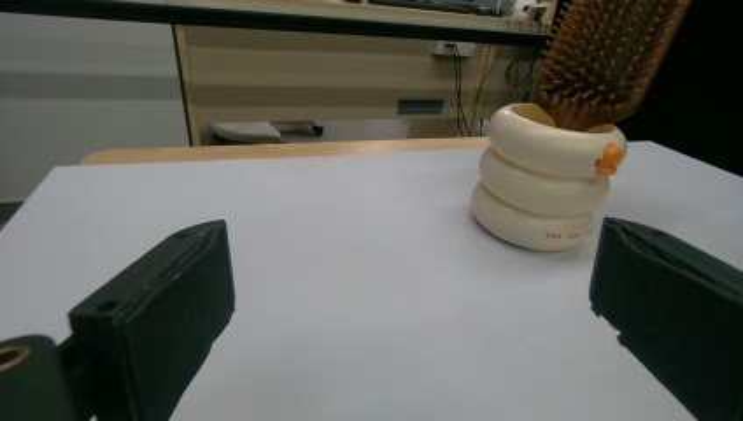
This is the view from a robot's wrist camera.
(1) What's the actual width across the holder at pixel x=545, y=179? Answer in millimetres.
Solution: 96 millimetres
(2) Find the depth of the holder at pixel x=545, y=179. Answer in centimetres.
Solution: 28.0 centimetres
